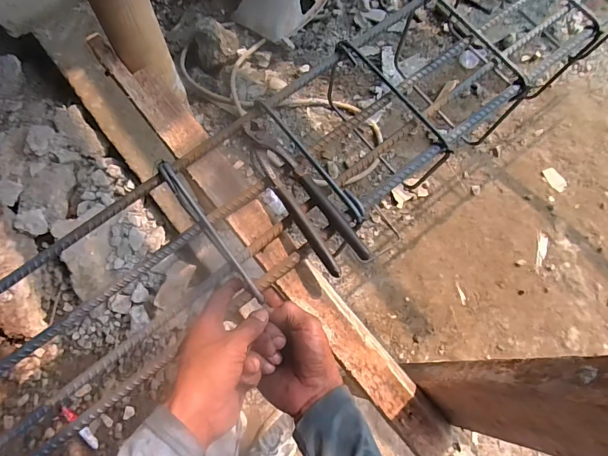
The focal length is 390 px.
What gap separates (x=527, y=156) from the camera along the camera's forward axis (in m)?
1.527

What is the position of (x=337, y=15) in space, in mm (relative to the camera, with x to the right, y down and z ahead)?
(148, -952, 1774)

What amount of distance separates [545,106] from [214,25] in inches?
55.54

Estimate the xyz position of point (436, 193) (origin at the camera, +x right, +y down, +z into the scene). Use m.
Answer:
(0.474, -0.124, 1.448)

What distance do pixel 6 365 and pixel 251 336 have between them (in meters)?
0.277

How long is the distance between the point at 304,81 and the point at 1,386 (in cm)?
136.1

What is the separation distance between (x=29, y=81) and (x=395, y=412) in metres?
1.941

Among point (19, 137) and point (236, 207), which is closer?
point (236, 207)

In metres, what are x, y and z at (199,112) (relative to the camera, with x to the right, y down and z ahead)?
(-0.427, -0.468, 1.576)

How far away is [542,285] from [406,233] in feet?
1.617

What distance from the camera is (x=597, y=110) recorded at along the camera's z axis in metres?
1.583

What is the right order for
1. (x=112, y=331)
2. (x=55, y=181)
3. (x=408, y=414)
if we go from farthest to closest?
(x=55, y=181) > (x=112, y=331) > (x=408, y=414)

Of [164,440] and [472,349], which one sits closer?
[164,440]

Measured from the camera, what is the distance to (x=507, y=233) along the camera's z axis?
149.7 centimetres

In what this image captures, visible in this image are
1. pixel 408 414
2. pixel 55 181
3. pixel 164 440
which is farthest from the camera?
pixel 55 181

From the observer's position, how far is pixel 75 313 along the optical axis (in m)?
1.301

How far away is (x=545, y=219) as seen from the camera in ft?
4.875

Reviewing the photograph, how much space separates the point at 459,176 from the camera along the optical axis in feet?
4.900

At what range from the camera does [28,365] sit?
4.028 ft

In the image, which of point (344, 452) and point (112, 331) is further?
point (112, 331)

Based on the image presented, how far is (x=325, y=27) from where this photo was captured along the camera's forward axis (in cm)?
176.1

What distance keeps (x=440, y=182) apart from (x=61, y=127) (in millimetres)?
1458

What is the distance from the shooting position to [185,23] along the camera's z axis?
196.8 centimetres
